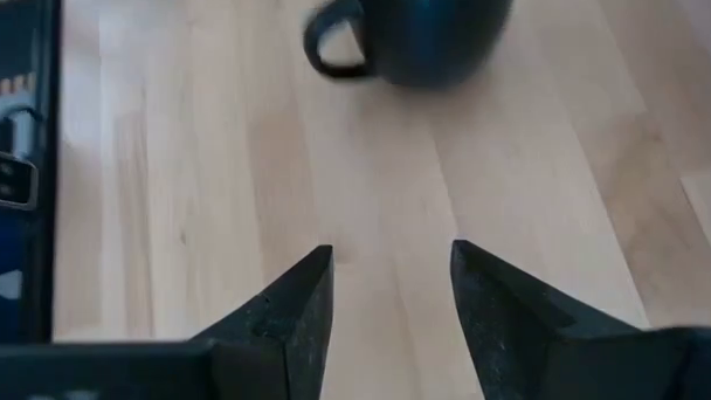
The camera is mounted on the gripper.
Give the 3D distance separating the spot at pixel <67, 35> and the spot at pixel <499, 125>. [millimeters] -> approximately 427 millimetres
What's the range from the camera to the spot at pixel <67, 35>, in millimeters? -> approximately 383 millimetres
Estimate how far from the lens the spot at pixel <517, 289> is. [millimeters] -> approximately 78 millimetres
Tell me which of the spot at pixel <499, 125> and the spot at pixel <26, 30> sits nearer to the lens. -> the spot at pixel <499, 125>
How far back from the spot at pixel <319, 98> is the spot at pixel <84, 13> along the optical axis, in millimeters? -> approximately 82 millimetres
